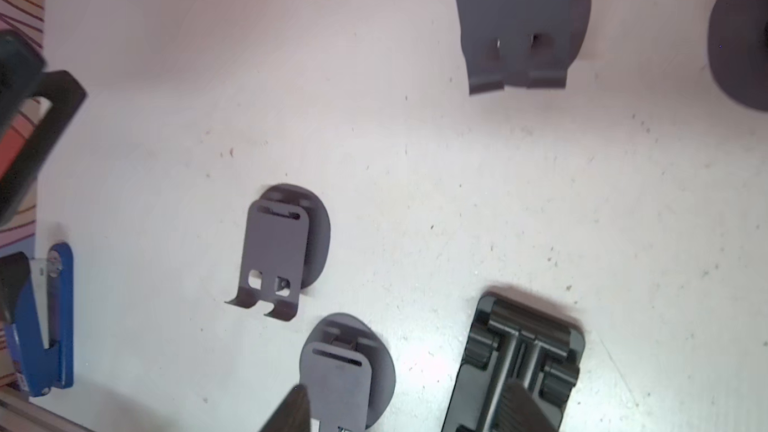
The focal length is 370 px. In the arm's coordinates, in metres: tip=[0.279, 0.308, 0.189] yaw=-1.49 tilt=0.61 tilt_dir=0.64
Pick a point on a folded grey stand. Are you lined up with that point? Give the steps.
Folded grey stand: pixel (345, 379)
Spot straight below the gripper: (500, 281)
Gap right in the picture ≈ -0.112 m
Gap up in the picture ≈ -0.073 m
Picture right, in the arm's axes = (cos(yaw), sin(yaw)) = (cos(-1.49), sin(-1.49)) = (0.081, -0.997)
Picture up, in the arm's axes = (-sin(yaw), cos(yaw)) = (0.997, 0.081)
Move = gap right × picture right + gap up × picture up = -0.112 × (0.081, -0.997) + (-0.073) × (0.997, 0.081) = (-0.082, 0.106) m
Goal = tip + move = (0.279, 0.308) + (-0.082, 0.106) = (0.197, 0.414) m
Distance to move = √((-0.082)² + 0.106²) = 0.134 m
Lined up (within 0.02 m)? 0.134 ≥ 0.02, so no
